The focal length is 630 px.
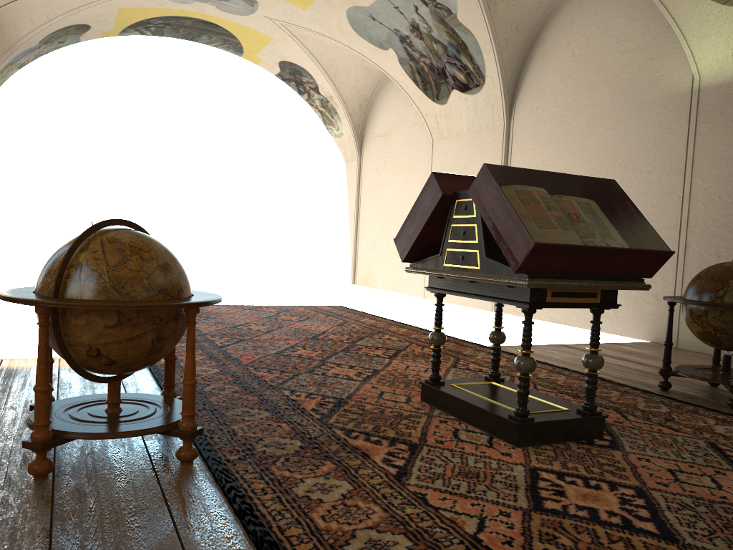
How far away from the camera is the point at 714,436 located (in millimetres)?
4908

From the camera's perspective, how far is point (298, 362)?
23.1ft

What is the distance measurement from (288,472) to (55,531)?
125 centimetres

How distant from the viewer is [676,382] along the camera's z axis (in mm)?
7176

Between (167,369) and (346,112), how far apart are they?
17052 millimetres

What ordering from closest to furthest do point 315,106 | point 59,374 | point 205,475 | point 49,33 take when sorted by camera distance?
point 205,475
point 59,374
point 49,33
point 315,106

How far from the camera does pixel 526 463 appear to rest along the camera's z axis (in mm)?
4053

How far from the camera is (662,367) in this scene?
6677 mm

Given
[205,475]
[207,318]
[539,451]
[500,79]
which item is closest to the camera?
[205,475]

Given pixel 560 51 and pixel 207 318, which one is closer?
pixel 207 318

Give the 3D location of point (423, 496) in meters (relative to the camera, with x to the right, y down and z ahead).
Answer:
(0.31, 1.13, 3.42)

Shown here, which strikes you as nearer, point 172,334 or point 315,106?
point 172,334

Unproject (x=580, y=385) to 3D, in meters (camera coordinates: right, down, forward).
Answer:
(2.22, 1.01, 6.57)

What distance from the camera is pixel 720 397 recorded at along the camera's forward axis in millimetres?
6494

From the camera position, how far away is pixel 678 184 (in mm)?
10179

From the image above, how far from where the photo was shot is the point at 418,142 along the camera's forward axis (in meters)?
17.7

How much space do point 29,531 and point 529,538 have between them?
228 centimetres

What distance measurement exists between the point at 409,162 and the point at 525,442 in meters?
14.5

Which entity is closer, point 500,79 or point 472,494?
point 472,494

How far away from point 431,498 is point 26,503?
6.74 ft

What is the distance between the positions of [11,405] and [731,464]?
17.1 feet

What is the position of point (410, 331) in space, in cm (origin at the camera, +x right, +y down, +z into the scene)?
(70, 70, 1004)

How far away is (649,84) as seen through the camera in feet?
35.1
